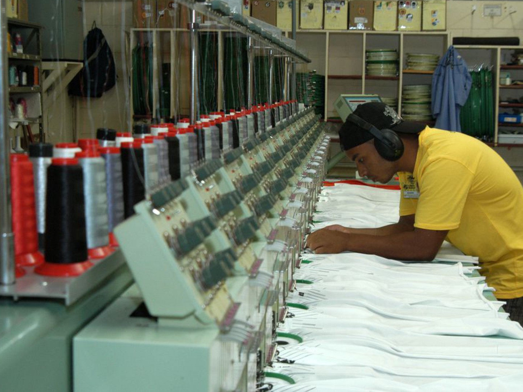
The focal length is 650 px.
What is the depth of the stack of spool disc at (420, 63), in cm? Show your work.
Edge pixels: (405, 60), (437, 63)
Actual size ~ 34.8 cm
Apparent size = sqrt((437 - 405)**2 + (63 - 60)**2) = 32 px
Distance from the camera = focal length * actual size / apparent size = 650 * 34.8 / 32 = 706.9 cm
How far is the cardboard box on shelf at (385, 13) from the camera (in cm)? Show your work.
Edge pixels: (385, 0), (385, 31)
Actual size ~ 33.2 cm
Apparent size = 31 - 0 = 31 px
Distance from the camera = focal length * actual size / apparent size = 650 * 33.2 / 31 = 696.1 cm
